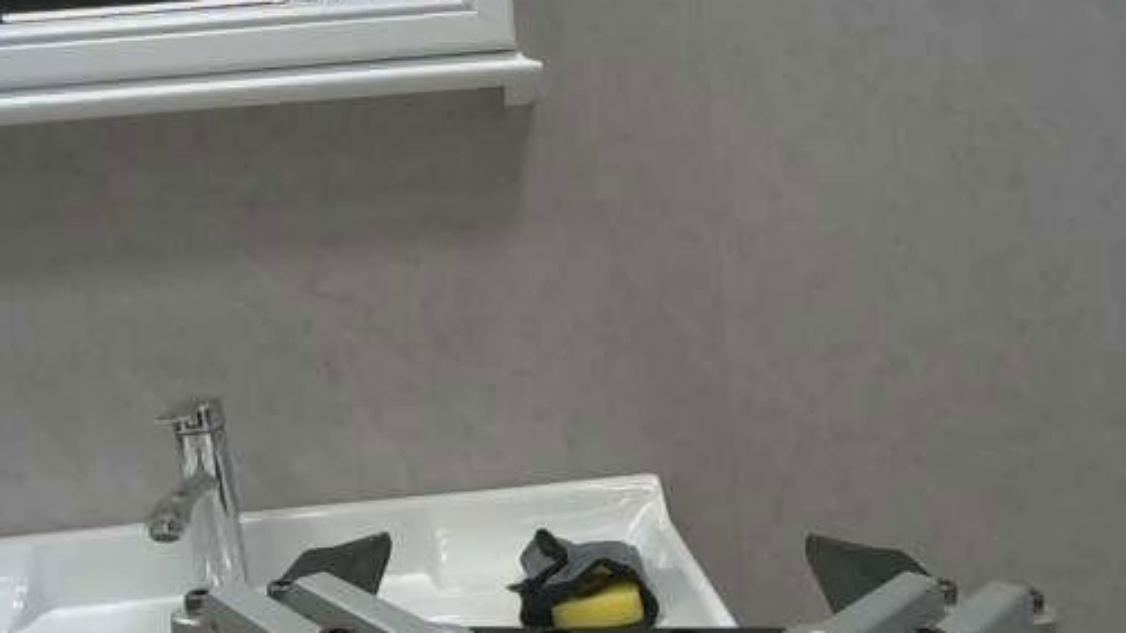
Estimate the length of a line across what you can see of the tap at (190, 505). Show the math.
Physical size ≈ 15.0 cm
Edges: (179, 407), (199, 572)
Size in pixels = √((199 − 179)² + (572 − 407)²) = 166 px
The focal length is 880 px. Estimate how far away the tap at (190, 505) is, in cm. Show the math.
Distance from the camera = focal length × physical size / size in pixels = 880 × 15.0 / 166 = 79.5 cm
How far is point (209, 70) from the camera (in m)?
0.705
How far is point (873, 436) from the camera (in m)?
0.882
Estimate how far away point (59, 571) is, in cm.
80.8
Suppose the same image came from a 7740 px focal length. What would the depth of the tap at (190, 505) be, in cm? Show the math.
Distance from the camera = focal length × physical size / size in pixels = 7740 × 15.0 / 166 = 699.4 cm
